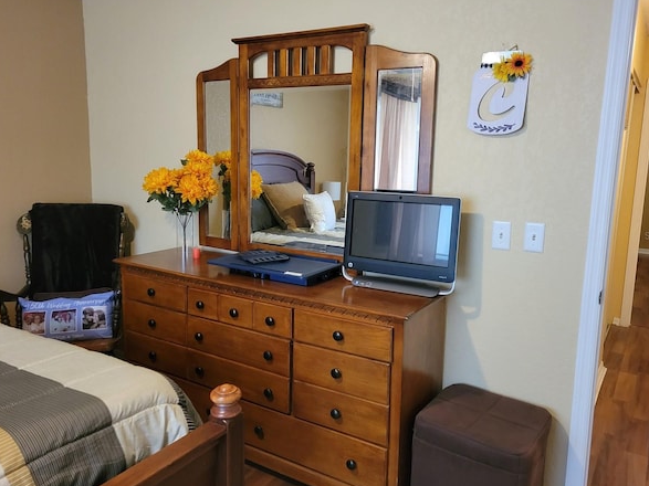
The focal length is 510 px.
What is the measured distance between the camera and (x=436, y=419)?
1893mm

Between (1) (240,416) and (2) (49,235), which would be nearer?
(1) (240,416)

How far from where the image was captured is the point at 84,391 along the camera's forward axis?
4.75 ft

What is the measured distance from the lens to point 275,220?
267 centimetres

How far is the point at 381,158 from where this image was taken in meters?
2.28

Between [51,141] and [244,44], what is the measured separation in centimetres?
148

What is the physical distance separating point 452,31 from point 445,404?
4.93 feet

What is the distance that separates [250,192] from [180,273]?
58 cm

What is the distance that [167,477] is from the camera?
127 cm

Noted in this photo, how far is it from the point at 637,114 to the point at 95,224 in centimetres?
417

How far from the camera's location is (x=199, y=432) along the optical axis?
1.38 metres

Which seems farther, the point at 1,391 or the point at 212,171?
the point at 212,171

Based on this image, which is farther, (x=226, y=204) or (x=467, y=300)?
(x=226, y=204)

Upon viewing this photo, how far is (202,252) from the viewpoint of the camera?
289 cm

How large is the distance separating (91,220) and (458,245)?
7.37 ft

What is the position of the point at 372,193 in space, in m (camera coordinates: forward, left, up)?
(2.21, -0.21, 0.21)

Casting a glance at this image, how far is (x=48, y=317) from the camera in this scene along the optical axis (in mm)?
2783

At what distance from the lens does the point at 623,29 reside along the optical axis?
1774 mm

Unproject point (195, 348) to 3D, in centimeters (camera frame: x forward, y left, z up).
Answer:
(244, 61, -50)

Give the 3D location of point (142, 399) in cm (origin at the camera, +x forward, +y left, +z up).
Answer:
(147, 52, -44)

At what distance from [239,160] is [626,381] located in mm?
2843

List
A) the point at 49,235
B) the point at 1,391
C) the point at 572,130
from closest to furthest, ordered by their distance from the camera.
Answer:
1. the point at 1,391
2. the point at 572,130
3. the point at 49,235

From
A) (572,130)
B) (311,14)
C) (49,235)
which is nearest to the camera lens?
(572,130)
